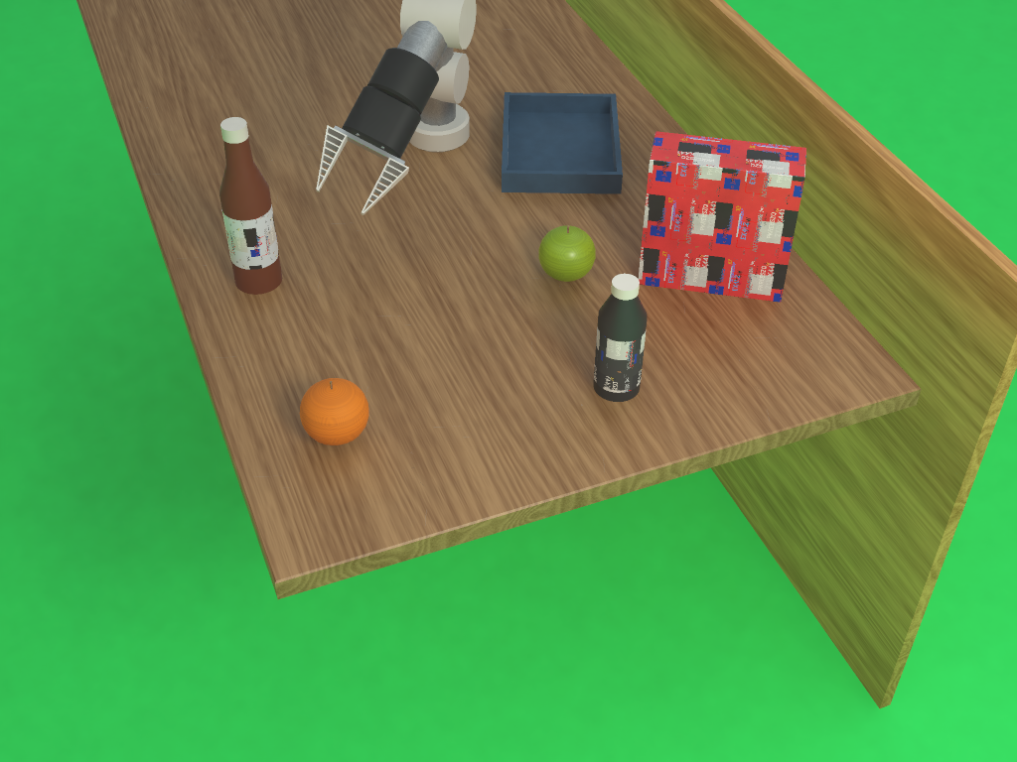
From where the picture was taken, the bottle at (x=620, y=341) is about one hundred forty-three centimetres away.
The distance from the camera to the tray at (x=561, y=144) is one hundred eighty-nine centimetres.
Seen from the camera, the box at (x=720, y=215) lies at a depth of one hundred fifty-six centimetres.
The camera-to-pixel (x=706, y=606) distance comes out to two hundred eighteen centimetres.
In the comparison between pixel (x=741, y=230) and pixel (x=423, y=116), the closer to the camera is pixel (x=741, y=230).
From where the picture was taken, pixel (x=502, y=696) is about two hundred five centimetres away.
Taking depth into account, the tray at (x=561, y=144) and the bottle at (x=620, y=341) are fifty-four centimetres apart.
